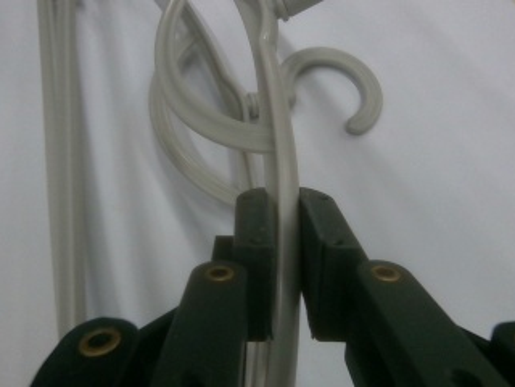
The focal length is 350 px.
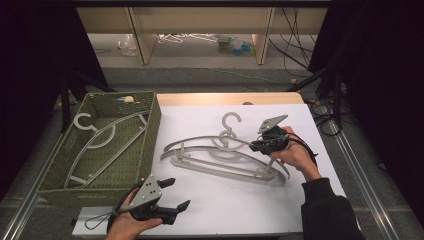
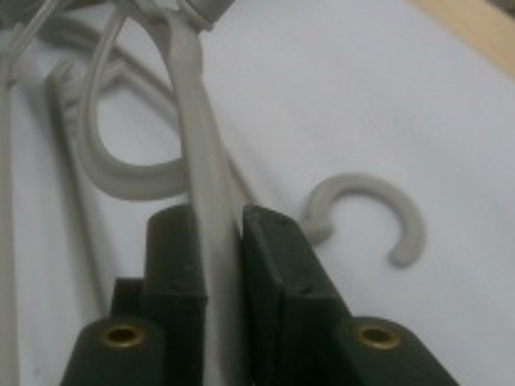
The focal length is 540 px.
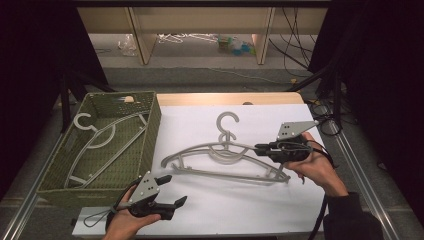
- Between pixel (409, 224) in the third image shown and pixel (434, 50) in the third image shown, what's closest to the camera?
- pixel (409, 224) in the third image shown
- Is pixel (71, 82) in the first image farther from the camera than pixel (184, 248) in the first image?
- yes
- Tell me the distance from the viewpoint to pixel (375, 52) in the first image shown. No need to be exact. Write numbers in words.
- nine inches
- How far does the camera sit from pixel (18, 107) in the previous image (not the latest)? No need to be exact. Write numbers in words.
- thirteen inches
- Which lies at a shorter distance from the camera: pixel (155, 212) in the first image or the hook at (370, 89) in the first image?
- pixel (155, 212) in the first image
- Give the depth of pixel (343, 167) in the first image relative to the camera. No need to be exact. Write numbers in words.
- eight inches
